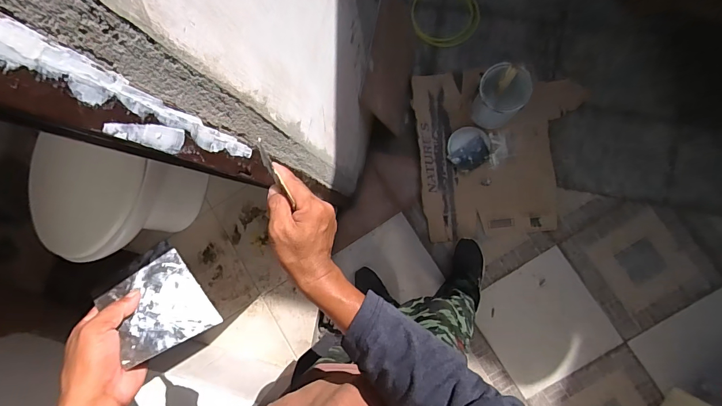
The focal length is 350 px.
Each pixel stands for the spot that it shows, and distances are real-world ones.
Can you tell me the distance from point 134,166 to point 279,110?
769 millimetres

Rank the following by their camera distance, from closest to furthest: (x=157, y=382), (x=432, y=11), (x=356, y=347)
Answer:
(x=356, y=347), (x=157, y=382), (x=432, y=11)

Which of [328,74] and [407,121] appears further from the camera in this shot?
[407,121]

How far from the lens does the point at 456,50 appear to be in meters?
1.396

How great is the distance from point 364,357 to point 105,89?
1.082 ft

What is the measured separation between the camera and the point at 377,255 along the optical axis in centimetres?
143.8

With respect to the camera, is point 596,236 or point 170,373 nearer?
point 170,373

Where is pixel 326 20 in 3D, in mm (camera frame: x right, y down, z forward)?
(-60, -315, 612)

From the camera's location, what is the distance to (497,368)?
4.572ft

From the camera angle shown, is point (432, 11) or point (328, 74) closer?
point (328, 74)

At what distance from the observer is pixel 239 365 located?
4.458 feet

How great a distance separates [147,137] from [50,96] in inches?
3.02

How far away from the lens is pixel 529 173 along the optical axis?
4.539 ft

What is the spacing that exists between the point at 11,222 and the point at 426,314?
207.6cm

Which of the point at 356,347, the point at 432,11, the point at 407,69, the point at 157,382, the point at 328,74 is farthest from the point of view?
the point at 432,11

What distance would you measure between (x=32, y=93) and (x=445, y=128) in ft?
4.495

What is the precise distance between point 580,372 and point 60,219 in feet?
6.272

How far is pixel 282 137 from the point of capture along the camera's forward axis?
0.523 metres

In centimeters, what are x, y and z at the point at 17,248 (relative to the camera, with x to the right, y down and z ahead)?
(-168.5, 22.5, 173.7)

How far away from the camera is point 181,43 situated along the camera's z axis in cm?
27.4

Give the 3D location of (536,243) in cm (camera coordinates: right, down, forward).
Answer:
(70.5, 16.3, 142.3)

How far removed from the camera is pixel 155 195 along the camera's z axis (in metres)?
1.192

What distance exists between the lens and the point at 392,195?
56.42 inches
